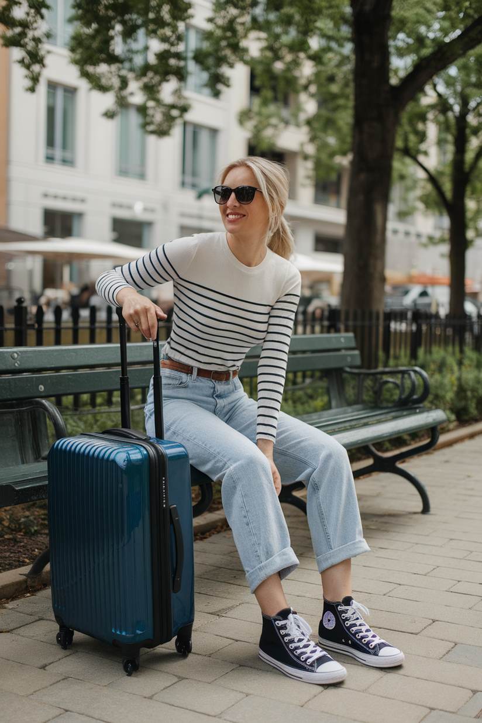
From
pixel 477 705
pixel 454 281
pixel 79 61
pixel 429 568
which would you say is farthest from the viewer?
pixel 454 281

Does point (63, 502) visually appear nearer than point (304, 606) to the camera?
Yes

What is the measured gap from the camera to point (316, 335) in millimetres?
5586

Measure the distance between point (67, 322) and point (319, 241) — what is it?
32026mm

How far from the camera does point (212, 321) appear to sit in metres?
3.08

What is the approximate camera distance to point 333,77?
14.1 meters

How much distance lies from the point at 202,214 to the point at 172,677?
27.1 metres

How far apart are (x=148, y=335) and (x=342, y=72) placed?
1242 cm

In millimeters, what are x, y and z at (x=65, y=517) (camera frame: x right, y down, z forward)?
(-617, 549, 2775)

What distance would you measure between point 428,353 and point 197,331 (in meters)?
6.63

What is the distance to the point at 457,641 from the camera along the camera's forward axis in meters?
2.99

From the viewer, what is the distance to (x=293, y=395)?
307 inches

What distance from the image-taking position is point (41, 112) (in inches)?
915

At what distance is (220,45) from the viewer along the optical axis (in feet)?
33.9

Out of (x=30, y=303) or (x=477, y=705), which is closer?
(x=477, y=705)

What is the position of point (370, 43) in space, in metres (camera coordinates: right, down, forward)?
(1.35, -3.30, 8.19)

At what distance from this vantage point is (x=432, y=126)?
20.3 metres

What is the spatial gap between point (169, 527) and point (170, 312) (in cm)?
379

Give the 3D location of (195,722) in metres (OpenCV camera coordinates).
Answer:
(-0.14, 1.07, 2.34)

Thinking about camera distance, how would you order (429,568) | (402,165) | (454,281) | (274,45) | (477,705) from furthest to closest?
(402,165)
(454,281)
(274,45)
(429,568)
(477,705)

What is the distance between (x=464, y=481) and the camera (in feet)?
19.5

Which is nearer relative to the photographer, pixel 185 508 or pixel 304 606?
pixel 185 508

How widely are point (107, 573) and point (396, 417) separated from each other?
281cm
